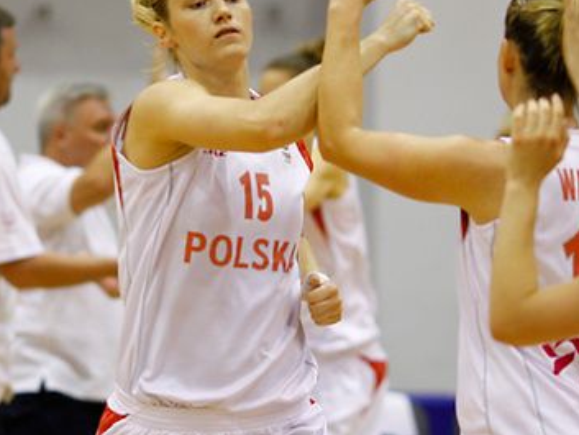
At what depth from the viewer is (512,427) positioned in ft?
22.0

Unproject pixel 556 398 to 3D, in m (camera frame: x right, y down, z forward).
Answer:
(0.55, 0.37, 6.74)

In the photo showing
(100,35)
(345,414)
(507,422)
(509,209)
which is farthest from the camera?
(100,35)

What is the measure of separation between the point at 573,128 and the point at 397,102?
35.4ft

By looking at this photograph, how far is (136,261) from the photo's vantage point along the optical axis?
294 inches

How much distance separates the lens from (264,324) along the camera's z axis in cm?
742

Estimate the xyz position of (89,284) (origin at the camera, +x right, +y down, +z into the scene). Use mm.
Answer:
(-797, 268, 13012)

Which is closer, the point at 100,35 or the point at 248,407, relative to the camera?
the point at 248,407

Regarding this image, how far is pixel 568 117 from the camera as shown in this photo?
6927 millimetres

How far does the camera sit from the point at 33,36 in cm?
1922

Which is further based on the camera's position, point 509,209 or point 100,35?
point 100,35

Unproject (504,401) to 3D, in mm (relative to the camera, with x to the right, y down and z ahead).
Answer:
(443, 379, 6737)

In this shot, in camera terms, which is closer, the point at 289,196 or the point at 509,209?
the point at 509,209

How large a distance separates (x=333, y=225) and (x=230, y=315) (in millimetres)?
4629

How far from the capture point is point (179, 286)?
7337 millimetres

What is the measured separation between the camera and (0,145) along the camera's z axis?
11.6 metres

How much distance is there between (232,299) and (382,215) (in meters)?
10.8

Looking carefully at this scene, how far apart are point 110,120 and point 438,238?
4.47 meters

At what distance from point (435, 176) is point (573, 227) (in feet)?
1.48

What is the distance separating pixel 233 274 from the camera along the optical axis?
7.35 metres

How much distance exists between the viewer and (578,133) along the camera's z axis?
703 centimetres

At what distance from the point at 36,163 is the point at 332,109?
6831 mm

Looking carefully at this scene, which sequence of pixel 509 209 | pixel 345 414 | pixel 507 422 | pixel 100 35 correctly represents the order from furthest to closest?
pixel 100 35 > pixel 345 414 > pixel 507 422 > pixel 509 209
